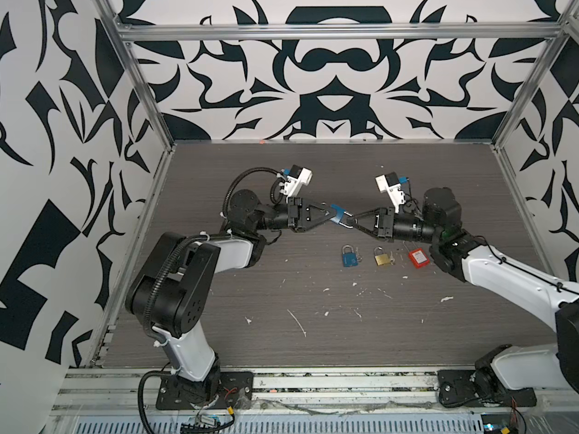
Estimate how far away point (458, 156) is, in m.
1.253
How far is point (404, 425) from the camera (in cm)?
72.2
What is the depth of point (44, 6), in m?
0.719
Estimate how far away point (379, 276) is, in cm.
93.4
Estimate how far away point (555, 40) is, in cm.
96.4
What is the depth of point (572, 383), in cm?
46.6
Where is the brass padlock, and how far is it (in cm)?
(381, 258), 96.4 cm
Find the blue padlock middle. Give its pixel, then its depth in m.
(350, 259), 0.950 m
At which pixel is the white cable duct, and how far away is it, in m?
(425, 424), 0.723 m
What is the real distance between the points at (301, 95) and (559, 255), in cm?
89.6
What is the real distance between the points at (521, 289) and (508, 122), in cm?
84.2
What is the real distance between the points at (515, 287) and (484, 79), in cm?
77.4
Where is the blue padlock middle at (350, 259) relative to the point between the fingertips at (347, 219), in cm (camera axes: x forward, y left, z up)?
18.5, -2.3, -12.8
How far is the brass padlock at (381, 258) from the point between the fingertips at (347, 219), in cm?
26.0
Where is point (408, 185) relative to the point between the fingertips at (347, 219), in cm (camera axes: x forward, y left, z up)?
-1.2, -13.0, 7.6
